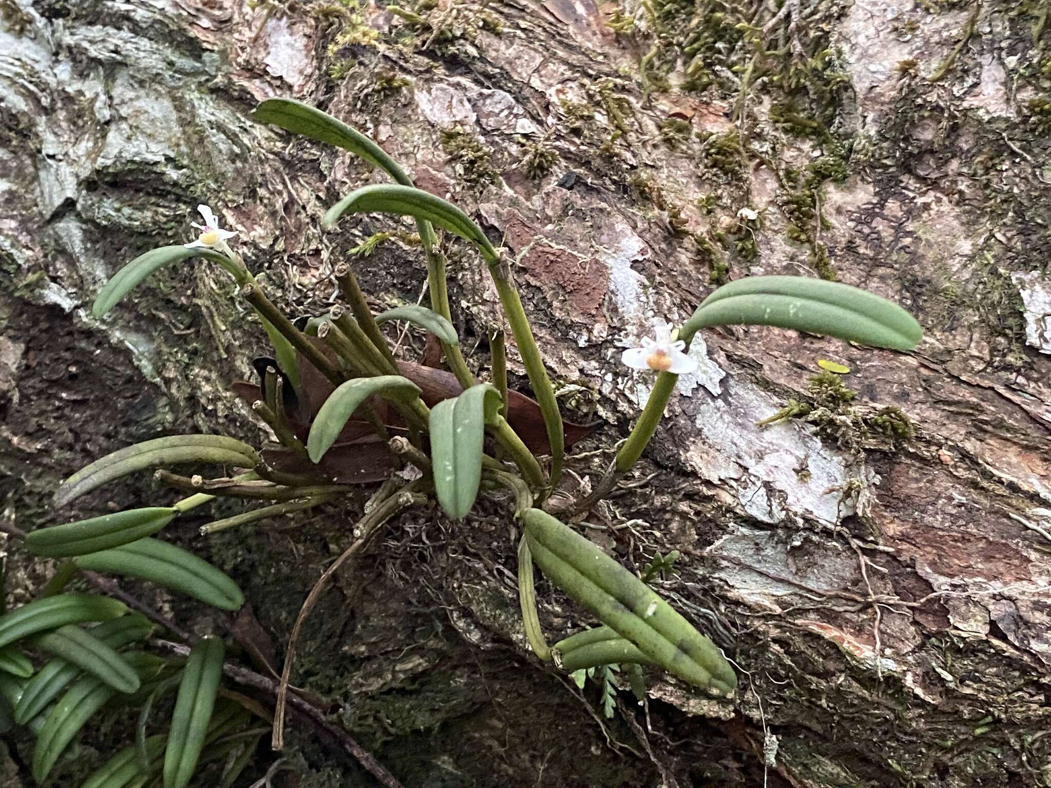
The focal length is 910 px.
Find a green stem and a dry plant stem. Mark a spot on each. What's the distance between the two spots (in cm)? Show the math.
Green stem: at (531, 362), depth ≈ 21.2 cm
Dry plant stem: at (323, 580), depth ≈ 22.7 cm
Difference in the image plane ≈ 7.4 cm
Depth difference = 22.7 - 21.2 = 1.5 cm
Straight-line distance = √(difference in the image plane² + depth difference²) = √(7.4² + 1.5²) = 7.6 cm
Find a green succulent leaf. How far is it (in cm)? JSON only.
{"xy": [808, 310], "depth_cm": 17.0}
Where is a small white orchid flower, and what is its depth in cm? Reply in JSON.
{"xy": [660, 353], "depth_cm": 18.0}
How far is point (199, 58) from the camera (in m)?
0.30
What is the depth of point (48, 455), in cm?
27.2
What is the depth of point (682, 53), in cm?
30.6
